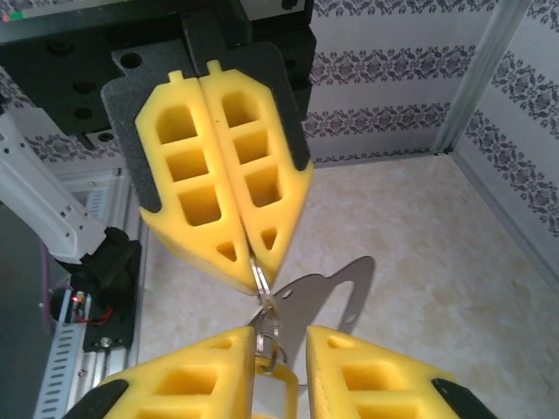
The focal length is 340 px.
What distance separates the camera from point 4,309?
1.816 feet

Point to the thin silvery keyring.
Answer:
(262, 282)

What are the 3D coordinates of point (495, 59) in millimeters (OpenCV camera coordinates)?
(449, -319, 707)

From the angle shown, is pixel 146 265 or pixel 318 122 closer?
pixel 146 265

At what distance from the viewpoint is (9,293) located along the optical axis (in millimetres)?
572

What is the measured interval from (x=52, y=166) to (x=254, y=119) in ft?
2.606

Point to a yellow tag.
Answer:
(282, 394)

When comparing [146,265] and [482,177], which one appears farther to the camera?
[482,177]

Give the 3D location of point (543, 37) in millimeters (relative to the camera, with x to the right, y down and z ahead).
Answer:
(471, -314, 608)

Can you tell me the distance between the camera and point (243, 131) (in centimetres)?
9.8

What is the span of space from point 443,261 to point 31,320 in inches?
27.95

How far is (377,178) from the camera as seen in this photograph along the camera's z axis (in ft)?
2.549

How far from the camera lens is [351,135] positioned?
0.831 meters

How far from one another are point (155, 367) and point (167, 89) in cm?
7.0

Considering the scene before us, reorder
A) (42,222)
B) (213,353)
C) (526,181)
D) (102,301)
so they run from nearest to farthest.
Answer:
(213,353) < (42,222) < (102,301) < (526,181)

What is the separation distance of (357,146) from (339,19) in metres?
0.316

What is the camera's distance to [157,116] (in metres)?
0.093

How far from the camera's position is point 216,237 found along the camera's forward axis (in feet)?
0.309

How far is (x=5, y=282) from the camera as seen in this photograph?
23.03 inches
